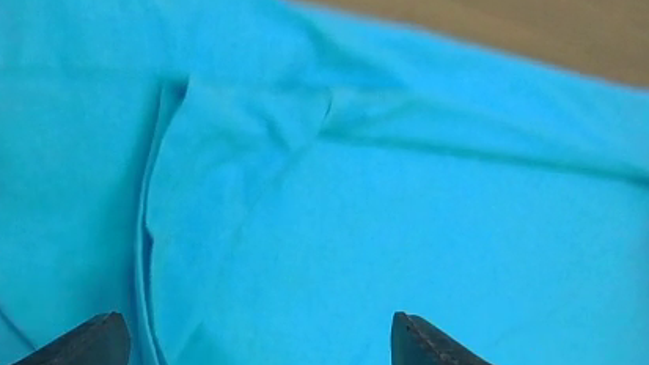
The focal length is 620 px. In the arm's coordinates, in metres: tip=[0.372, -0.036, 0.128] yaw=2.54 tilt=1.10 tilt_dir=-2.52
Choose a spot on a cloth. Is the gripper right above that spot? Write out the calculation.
Cloth: pixel (84, 128)
Where the gripper would land: (109, 324)
Error right in the image: about -0.015 m
Error up in the image: about 0.076 m
Image right, in the arm's axes = (cos(yaw), sin(yaw)) = (cos(2.54), sin(2.54)) = (-0.824, 0.566)
Image up, in the arm's axes = (-sin(yaw), cos(yaw)) = (-0.566, -0.824)
Move = error right * image right + error up * image up = -0.015 * (-0.824, 0.566) + 0.076 * (-0.566, -0.824) = (-0.031, -0.071) m
Target = tip + move = (0.372, -0.036) + (-0.031, -0.071) = (0.341, -0.107) m
Distance to move = sqrt((-0.031)^2 + (-0.071)^2) = 0.077 m
Lined up (within 0.02 m)? 0.077 >= 0.02, so no
